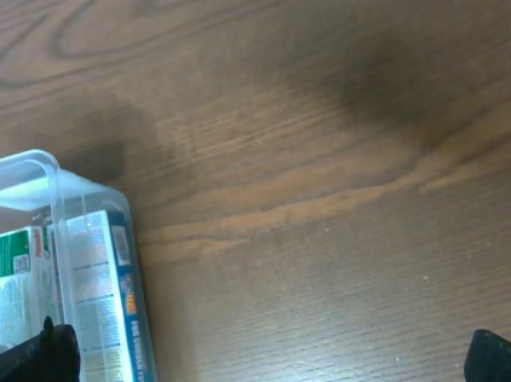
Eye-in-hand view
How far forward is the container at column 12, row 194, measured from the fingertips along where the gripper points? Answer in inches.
7.8 inches.
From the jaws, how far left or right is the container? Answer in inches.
Left 7.6 inches.
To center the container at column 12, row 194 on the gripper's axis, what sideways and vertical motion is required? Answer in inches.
Left 7.6 inches and down 1.4 inches.
